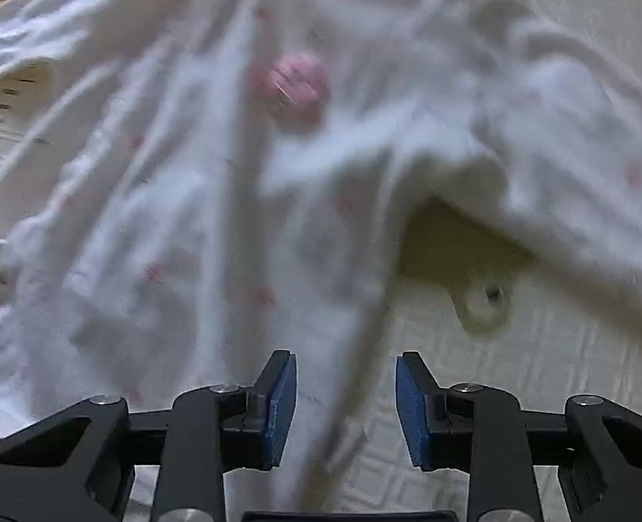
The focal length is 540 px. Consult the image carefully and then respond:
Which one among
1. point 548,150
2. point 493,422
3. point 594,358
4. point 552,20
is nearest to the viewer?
point 493,422

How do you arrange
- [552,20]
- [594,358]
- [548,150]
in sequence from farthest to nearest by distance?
1. [552,20]
2. [548,150]
3. [594,358]

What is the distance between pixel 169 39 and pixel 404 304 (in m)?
0.177

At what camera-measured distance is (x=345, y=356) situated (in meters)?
0.182

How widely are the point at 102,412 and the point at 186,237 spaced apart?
13.5 centimetres

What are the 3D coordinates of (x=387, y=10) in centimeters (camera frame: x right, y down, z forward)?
(2.9, -11.2, 22.7)

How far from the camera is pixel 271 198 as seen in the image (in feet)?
0.666

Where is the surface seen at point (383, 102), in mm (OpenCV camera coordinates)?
(25, -63, 213)

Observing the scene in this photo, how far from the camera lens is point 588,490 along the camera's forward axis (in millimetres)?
68

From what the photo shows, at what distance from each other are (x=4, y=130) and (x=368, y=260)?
0.253 m

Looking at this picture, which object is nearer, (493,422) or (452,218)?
(493,422)

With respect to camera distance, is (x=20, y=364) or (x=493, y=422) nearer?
(x=493, y=422)

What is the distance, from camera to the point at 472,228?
200 mm

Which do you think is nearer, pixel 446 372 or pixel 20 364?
pixel 446 372

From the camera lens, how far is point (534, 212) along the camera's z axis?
0.609ft

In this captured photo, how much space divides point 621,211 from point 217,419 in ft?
0.532

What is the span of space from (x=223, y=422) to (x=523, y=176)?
0.146 metres

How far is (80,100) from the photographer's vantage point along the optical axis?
0.853 ft

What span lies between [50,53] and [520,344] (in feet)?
0.956

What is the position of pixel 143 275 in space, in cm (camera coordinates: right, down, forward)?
(-7.2, 0.6, 21.6)

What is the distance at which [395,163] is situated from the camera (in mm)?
194

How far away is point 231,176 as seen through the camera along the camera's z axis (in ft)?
0.701

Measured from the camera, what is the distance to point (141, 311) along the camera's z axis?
211 millimetres
